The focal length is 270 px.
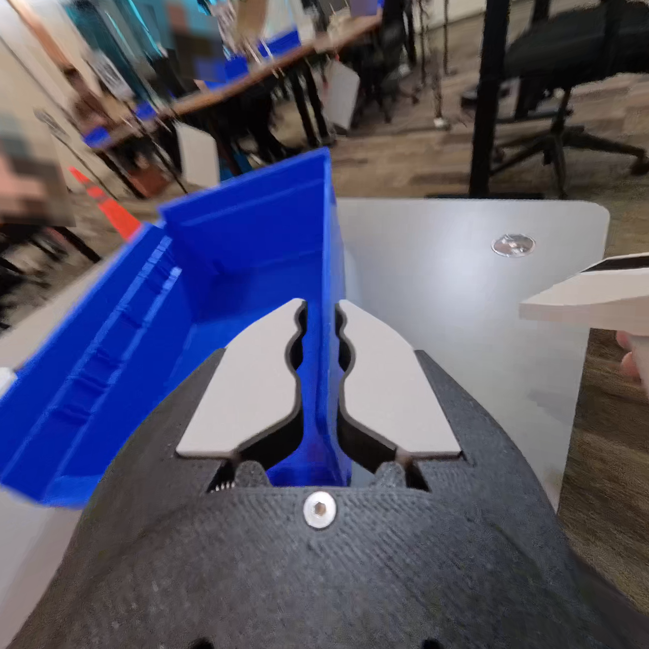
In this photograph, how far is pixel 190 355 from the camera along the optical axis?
29.4 cm

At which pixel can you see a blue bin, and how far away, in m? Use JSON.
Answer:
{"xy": [245, 246], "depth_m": 0.344}

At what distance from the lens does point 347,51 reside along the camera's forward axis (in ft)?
8.284

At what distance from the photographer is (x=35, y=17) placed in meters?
3.981

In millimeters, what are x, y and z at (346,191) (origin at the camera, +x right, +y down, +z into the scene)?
(163, -979, 2004)

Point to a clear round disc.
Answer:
[513,244]

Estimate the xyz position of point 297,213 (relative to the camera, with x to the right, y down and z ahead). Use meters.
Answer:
(-0.031, -0.127, 0.311)

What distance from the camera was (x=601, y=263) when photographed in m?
0.125

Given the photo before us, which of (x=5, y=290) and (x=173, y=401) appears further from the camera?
(x=5, y=290)

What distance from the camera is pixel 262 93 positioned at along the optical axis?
191.2 cm

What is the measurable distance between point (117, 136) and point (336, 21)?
8.786 feet

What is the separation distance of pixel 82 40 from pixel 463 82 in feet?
19.775

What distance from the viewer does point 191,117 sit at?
215.8cm

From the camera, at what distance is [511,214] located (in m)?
0.283

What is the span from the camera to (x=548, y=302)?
0.097 m

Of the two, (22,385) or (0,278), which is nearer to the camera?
(22,385)

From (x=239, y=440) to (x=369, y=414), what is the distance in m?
0.033

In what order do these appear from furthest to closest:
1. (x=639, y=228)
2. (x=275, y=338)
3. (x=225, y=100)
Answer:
(x=225, y=100)
(x=639, y=228)
(x=275, y=338)

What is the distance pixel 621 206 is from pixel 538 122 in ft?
3.516

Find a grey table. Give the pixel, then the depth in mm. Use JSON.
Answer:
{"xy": [456, 281], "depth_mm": 250}
